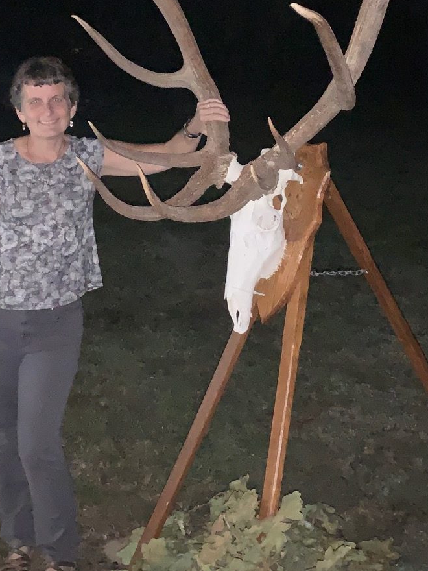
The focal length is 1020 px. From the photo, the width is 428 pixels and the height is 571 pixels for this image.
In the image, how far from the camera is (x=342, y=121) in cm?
1859

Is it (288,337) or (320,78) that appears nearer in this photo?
(288,337)

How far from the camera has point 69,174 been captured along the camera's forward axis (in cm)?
353

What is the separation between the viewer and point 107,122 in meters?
18.4

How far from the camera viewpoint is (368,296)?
778cm

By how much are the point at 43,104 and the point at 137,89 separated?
2129 centimetres

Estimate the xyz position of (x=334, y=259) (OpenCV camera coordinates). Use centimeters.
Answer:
(103, -23, 878)

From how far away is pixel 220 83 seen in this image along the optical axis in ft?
81.9

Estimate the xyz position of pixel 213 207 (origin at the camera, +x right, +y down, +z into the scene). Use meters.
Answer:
(0.00, -0.24, 3.06)

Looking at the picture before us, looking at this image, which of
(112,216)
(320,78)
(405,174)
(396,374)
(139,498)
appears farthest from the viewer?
(320,78)

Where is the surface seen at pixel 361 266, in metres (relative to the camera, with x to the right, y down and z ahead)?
(0.49, -0.07, 3.43)

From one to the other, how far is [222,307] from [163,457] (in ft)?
7.98

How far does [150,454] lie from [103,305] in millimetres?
2487

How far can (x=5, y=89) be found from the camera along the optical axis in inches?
909

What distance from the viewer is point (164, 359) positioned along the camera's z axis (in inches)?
253

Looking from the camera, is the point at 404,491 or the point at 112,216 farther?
the point at 112,216

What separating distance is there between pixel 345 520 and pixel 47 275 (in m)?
1.82

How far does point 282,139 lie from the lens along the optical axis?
9.58ft

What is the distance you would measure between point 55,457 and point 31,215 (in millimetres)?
885

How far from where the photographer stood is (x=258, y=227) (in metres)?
3.16

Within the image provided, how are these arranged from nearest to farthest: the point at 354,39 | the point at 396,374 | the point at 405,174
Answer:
the point at 354,39 < the point at 396,374 < the point at 405,174

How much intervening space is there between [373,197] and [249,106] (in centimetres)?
1117

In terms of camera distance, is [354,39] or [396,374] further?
[396,374]
